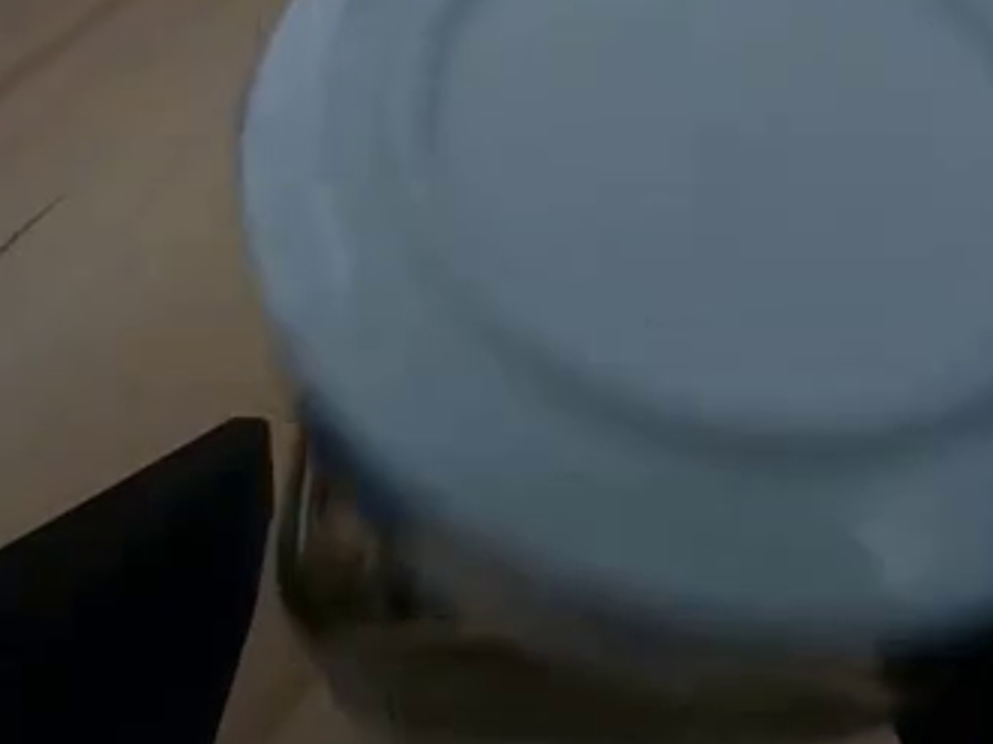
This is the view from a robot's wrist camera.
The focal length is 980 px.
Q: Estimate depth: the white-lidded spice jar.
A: ~4.3 cm
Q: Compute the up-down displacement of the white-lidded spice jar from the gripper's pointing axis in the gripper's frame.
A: up 4.5 cm
